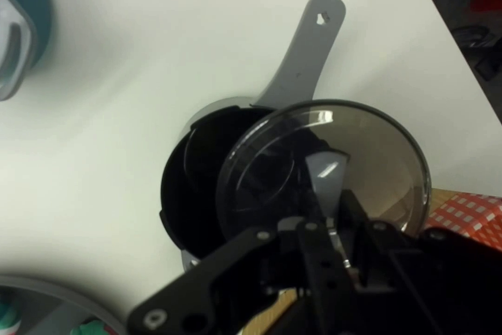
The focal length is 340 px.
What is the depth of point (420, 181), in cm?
17.9
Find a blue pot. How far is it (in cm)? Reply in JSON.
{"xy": [7, 24], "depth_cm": 17.2}
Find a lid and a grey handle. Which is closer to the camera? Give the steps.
Lid: at (327, 147), depth ≈ 17.3 cm
Grey handle: at (290, 89), depth ≈ 21.0 cm
Comparison: 17.3 < 21.0
Answer: lid
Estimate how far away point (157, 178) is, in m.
0.29
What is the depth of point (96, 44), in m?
0.25
